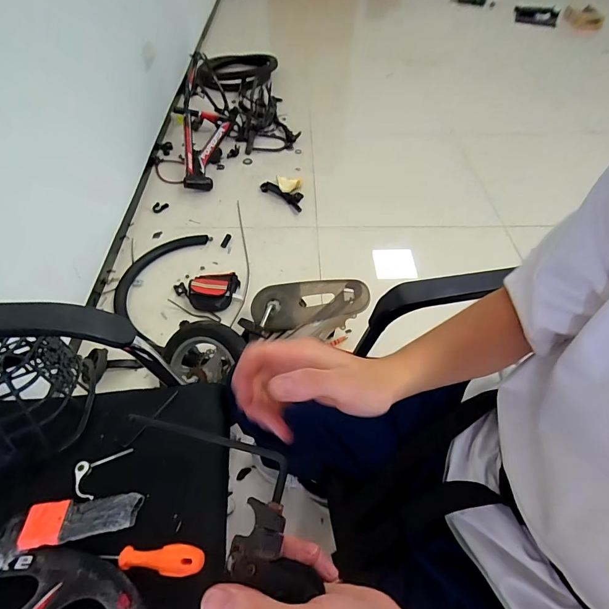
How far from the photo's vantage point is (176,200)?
1.584 metres

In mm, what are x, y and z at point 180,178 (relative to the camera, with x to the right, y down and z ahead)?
(-549, -555, 1634)

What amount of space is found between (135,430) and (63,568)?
0.582 ft

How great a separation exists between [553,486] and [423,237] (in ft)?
4.699

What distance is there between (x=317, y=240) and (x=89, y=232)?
99.7 centimetres

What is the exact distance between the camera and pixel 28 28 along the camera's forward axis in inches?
53.13

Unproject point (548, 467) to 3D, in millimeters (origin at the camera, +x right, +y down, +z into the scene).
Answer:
(225, 151, 342)

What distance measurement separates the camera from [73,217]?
158.3 cm

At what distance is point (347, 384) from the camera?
256 millimetres

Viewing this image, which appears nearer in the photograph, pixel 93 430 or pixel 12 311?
pixel 12 311

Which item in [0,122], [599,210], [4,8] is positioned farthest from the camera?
[0,122]

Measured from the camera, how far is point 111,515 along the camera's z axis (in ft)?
1.602

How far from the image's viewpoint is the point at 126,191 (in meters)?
1.717

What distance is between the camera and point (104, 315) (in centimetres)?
49.0

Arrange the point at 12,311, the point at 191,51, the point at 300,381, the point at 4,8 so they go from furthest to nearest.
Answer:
the point at 191,51 → the point at 4,8 → the point at 12,311 → the point at 300,381

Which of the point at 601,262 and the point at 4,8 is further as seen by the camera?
the point at 4,8

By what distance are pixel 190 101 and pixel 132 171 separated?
0.459 metres

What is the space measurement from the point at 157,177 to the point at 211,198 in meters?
0.297

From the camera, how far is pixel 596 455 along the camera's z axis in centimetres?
29.8

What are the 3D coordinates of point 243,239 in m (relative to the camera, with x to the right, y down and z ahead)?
(-0.240, -0.257, 1.463)

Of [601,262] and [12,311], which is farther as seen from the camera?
[12,311]

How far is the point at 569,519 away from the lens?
0.302m

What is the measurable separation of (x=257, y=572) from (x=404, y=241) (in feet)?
5.131
